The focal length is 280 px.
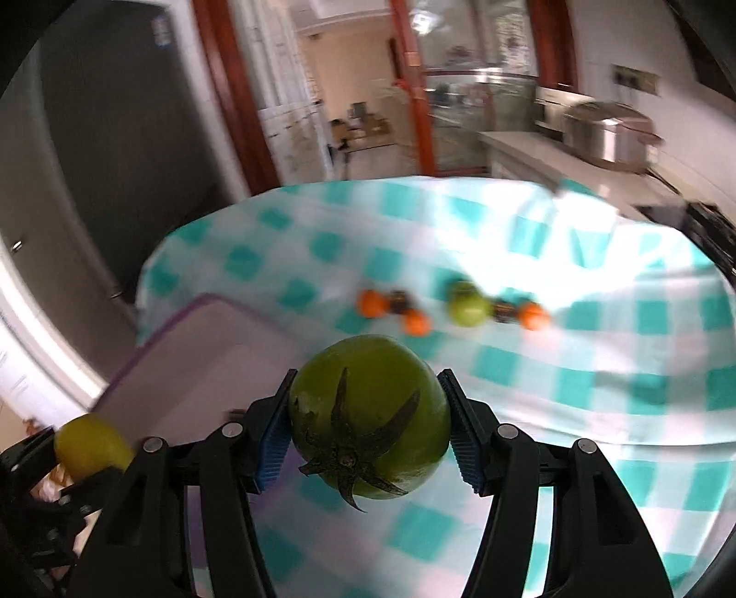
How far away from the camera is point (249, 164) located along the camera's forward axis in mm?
1050

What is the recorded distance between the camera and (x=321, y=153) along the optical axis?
2814 millimetres

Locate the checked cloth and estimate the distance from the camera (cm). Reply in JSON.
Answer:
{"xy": [598, 368], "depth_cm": 27.0}

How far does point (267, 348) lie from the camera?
0.454 metres

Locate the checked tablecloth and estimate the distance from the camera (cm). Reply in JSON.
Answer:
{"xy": [575, 377], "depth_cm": 30.5}

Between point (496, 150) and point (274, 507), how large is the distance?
4.168 ft

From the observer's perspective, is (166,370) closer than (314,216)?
Yes

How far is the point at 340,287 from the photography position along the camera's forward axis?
1.727 ft

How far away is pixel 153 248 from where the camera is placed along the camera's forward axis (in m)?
0.601

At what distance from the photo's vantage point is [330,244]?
1.769 feet

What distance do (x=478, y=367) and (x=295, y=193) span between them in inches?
18.80

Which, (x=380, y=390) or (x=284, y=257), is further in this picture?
(x=284, y=257)

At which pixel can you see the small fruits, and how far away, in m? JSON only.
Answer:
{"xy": [416, 322], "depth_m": 0.415}

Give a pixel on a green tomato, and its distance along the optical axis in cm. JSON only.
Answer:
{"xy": [370, 414], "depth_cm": 8.1}

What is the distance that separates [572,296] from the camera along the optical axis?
36.4cm

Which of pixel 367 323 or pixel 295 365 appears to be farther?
pixel 367 323

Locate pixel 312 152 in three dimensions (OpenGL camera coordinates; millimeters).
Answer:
(-546, 1442, -2366)

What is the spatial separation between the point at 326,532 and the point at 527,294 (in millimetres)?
447

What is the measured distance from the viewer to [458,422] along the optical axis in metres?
0.087

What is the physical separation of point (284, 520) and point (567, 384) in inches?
15.78

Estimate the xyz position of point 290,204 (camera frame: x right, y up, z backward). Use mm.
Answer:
(-166, 212, -549)
